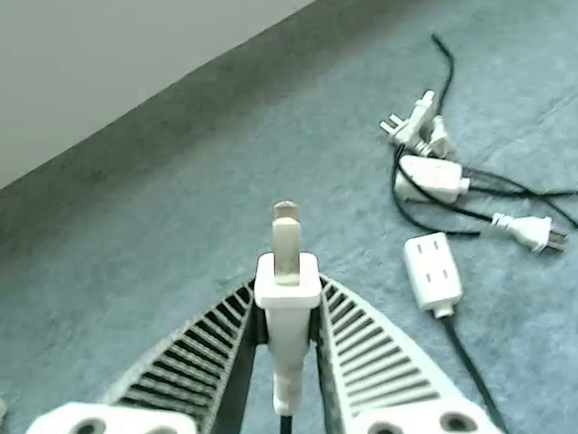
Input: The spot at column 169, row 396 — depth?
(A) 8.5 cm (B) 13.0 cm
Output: A
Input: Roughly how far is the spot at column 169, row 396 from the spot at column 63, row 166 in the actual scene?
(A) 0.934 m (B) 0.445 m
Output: B
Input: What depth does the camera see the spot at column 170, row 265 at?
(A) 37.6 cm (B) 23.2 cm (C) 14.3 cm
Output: A
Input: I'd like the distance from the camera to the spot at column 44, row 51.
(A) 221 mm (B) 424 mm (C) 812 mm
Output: B
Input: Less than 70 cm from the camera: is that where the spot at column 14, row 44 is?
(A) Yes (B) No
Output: A
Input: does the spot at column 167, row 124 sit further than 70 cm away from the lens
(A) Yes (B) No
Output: B
